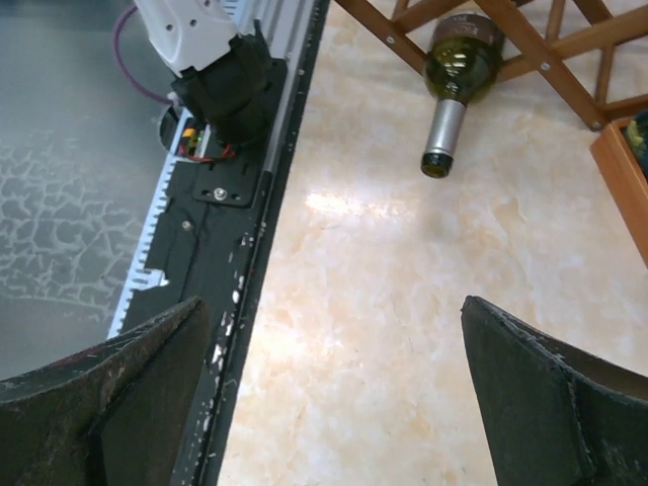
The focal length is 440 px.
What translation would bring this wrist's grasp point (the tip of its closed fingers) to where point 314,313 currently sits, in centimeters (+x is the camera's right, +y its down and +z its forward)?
(-1.3, 5.0, 29.9)

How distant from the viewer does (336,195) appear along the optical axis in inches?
19.12

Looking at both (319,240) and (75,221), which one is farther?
(75,221)

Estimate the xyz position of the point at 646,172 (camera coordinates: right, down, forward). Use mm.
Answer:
(307, -67, 397)

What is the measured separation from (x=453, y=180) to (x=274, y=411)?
0.30 m

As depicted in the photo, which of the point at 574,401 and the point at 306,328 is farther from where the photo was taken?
the point at 306,328

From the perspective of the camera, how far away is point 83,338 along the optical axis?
0.47 metres

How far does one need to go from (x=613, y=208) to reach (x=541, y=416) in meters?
0.44

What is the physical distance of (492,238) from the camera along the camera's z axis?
0.44 meters

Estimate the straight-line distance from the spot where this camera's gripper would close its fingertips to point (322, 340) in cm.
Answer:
29.9

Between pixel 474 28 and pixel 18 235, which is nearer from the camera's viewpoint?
pixel 474 28

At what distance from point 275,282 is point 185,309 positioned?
1.098 ft

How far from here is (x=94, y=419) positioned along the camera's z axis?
0.08 meters

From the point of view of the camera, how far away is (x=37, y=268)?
0.50 m

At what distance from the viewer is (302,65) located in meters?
0.55

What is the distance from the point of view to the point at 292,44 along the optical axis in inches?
22.07

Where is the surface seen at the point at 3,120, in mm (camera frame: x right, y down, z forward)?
(-407, -155, 576)

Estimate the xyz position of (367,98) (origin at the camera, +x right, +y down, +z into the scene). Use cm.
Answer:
(5.2, -17.2, 52.0)

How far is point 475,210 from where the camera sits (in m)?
0.46

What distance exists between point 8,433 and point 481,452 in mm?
406

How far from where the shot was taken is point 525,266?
16.92 inches

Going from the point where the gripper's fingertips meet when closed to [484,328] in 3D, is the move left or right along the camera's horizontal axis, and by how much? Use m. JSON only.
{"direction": "right", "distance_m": 0.042}

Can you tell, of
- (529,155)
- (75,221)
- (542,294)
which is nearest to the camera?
(542,294)

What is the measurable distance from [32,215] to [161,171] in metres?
0.16

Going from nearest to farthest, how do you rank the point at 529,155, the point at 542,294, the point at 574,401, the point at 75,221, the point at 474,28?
the point at 574,401
the point at 474,28
the point at 542,294
the point at 529,155
the point at 75,221

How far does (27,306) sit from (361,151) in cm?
40.2

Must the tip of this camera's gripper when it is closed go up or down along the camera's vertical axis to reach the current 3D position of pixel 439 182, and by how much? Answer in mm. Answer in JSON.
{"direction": "up", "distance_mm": 87}
